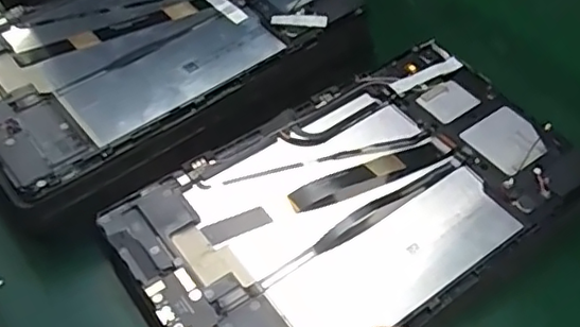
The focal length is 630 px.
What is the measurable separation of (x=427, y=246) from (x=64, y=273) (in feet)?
0.665

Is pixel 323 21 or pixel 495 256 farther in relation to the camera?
pixel 323 21

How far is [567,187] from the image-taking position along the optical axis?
12.91 inches

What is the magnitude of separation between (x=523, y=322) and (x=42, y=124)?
274mm

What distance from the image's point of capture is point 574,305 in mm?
310

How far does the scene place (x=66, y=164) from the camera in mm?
338

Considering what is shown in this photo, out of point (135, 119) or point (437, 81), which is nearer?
point (135, 119)

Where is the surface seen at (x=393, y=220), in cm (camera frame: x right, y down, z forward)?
(5.5, 3.0, 32.7)

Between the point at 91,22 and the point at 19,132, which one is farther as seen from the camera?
the point at 91,22

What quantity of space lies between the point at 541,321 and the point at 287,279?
129 millimetres

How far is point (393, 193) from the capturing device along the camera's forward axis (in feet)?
1.101

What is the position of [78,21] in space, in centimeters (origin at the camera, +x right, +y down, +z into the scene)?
(-13.4, -9.1, 42.1)

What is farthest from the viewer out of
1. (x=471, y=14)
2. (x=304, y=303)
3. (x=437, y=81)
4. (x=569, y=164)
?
(x=471, y=14)

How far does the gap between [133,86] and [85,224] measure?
0.084 metres

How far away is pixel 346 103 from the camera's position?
15.20 inches

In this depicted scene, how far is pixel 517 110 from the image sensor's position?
1.213ft

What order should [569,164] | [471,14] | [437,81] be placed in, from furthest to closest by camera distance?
[471,14]
[437,81]
[569,164]

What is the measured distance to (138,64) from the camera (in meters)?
0.391

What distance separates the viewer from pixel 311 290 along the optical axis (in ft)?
0.989

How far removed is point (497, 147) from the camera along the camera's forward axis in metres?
0.353

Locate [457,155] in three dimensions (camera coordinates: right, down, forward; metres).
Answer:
(0.095, -0.005, 0.349)

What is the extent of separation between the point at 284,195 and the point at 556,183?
147 mm

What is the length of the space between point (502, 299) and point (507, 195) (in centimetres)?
5.8
